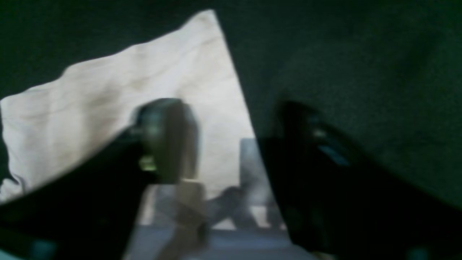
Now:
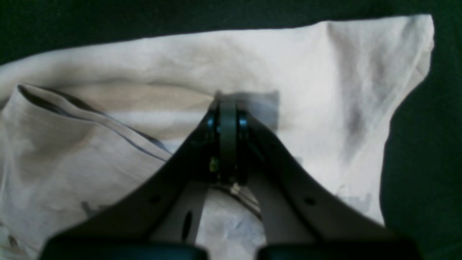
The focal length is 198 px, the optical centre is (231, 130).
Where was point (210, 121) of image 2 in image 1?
on the gripper
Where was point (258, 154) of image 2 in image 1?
on the gripper
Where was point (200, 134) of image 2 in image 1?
on the gripper
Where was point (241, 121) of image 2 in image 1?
on the gripper
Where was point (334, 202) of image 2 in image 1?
on the gripper
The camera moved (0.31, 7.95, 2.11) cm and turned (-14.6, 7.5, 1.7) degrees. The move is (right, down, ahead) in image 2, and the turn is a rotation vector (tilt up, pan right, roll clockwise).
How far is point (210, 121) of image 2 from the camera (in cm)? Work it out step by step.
Same point in image 1: it moves with the camera, so can't triangulate
Estimated depth: about 9.5 cm
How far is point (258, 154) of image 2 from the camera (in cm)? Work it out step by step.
Same point in image 1: it moves with the camera, so can't triangulate
Estimated depth: about 8.1 cm
